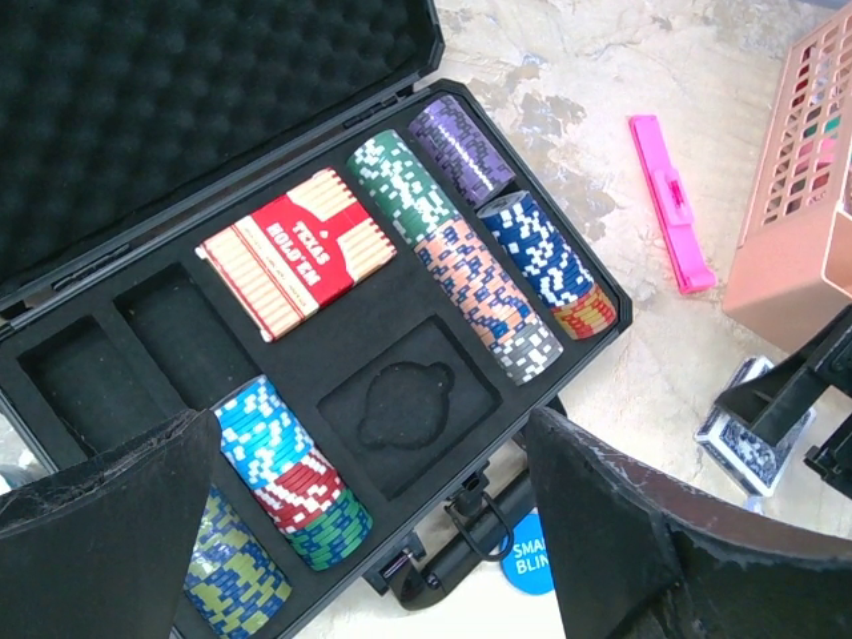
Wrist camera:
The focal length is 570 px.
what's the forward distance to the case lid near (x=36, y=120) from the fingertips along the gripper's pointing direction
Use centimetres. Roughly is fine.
18 cm
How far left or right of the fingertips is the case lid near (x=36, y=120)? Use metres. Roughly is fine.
0.17 m to the left
